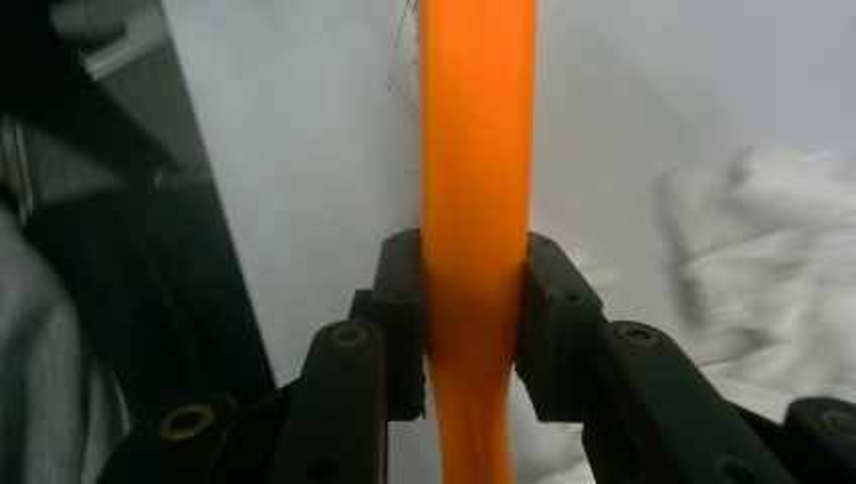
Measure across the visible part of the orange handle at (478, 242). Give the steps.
Physical span ≈ 2.1 cm
Endpoints: (422, 242), (525, 242)
Apparent span = 525 - 422 = 103 px
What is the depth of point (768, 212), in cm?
17.2
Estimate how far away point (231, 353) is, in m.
0.286
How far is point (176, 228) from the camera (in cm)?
30.5
